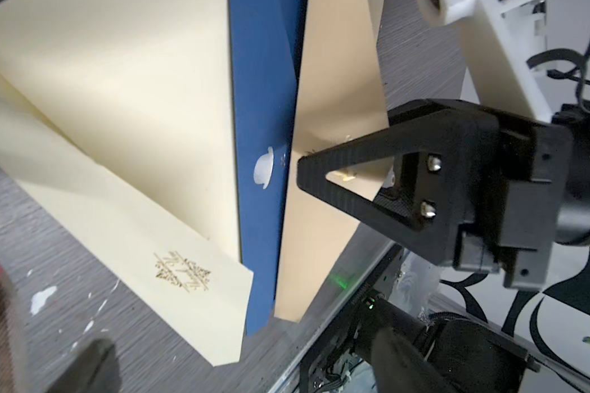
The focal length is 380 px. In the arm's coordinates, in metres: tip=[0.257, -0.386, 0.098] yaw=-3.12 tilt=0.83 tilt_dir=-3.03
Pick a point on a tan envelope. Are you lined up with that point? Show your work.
Tan envelope: at (82, 81)
Spot straight below the gripper: (104, 242)
Offset right in the picture ≈ 0.003 m
Offset up in the picture ≈ 0.054 m
Picture right, in the arm's axes = (cos(yaw), sin(yaw)) = (cos(-3.12), sin(-3.12)) = (-1.000, -0.022)
Picture up, in the arm's axes = (-sin(yaw), cos(yaw)) = (0.022, -1.000)
Move = offset right × picture right + offset up × picture up = 0.003 × (-1.000, -0.022) + 0.054 × (0.022, -1.000) = (-0.002, -0.054) m
New position = tip + move = (0.257, -0.386) + (-0.002, -0.054) = (0.255, -0.440) m
Length of the move = √((-0.002)² + (-0.054)²) = 0.054 m
Lined up (within 0.02 m)? 0.054 ≥ 0.02, so no
